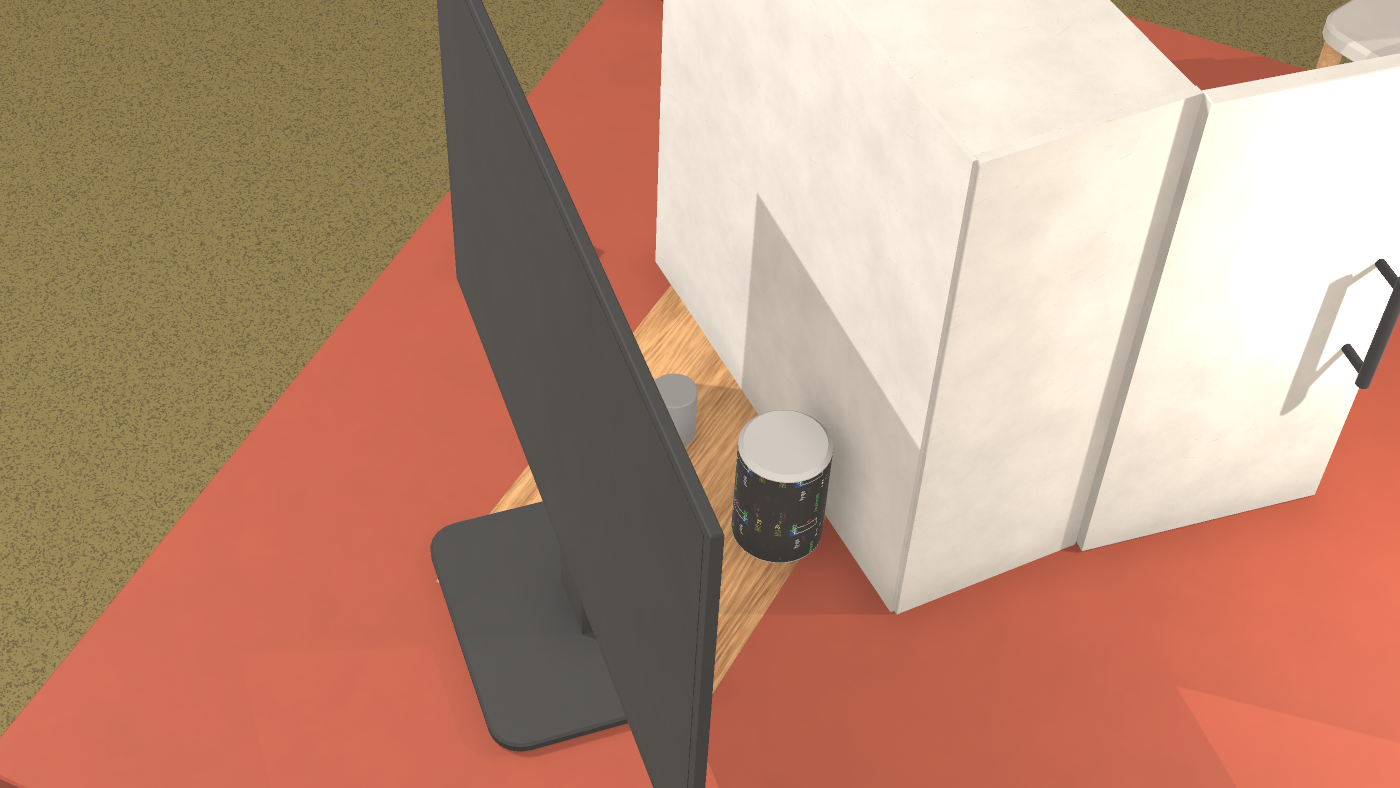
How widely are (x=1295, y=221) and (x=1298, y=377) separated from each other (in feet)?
0.609

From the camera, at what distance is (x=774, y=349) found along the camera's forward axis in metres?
1.661

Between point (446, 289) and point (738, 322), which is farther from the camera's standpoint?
point (446, 289)

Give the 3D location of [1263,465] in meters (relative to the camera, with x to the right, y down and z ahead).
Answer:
(0.455, 0.058, 1.645)

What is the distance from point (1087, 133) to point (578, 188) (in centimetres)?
73.6

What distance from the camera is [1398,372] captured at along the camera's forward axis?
1.806m

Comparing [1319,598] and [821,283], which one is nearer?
[821,283]

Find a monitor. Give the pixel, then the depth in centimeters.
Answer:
[576,456], 137.2 centimeters

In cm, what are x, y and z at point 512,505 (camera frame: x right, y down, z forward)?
(-15.3, 9.1, 166.6)

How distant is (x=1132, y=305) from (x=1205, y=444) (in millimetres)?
199

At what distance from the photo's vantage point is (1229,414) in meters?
1.575

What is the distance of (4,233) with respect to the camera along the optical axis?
9.929 ft

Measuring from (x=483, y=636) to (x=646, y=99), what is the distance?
2.188ft

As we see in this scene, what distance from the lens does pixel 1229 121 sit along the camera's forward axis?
1.323 m

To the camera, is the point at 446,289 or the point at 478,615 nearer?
the point at 478,615

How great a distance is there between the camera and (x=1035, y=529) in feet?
5.296

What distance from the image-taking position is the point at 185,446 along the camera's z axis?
9.070ft

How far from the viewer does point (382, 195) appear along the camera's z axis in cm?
311.3
